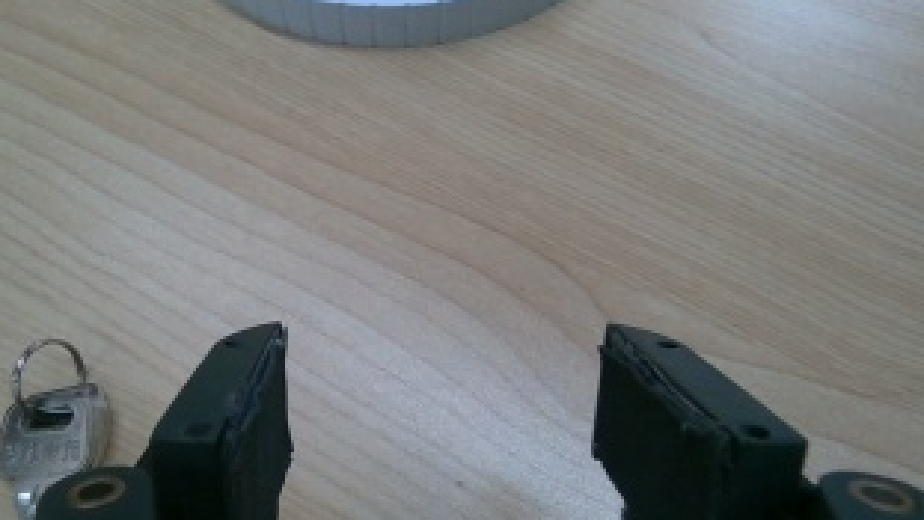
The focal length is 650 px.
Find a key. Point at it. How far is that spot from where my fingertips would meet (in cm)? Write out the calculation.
Where the fingertips would meet: pixel (439, 373), depth ≈ 11.2 cm
Key: pixel (54, 429), depth ≈ 15.4 cm
Ahead = object depth - fingertip depth = 15.4 - 11.2 = 4.2 cm
Right of the fingertips ≈ -8.8 cm
Down from the fingertips ≈ 1.6 cm
Total distance = √(ahead² + right² + down²) = √(4.2² + (-8.8)² + 1.6²) = 9.9 cm
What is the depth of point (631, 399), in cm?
8.8
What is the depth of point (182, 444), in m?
0.070
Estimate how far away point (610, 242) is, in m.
0.176
